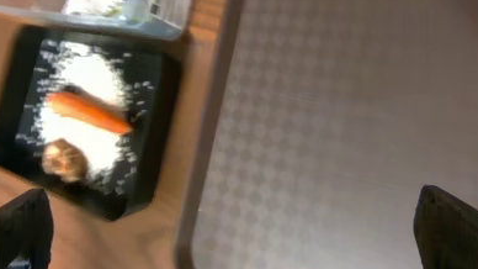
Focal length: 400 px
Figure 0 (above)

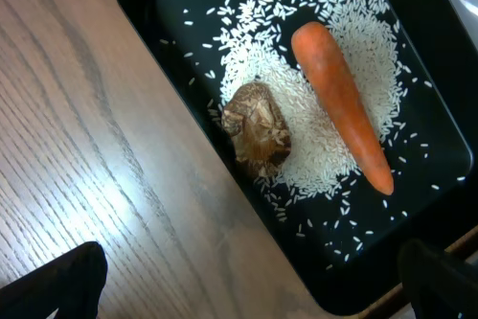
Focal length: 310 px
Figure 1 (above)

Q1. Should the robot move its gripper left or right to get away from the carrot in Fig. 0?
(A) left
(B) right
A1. B

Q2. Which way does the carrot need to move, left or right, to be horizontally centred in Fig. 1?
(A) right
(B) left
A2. B

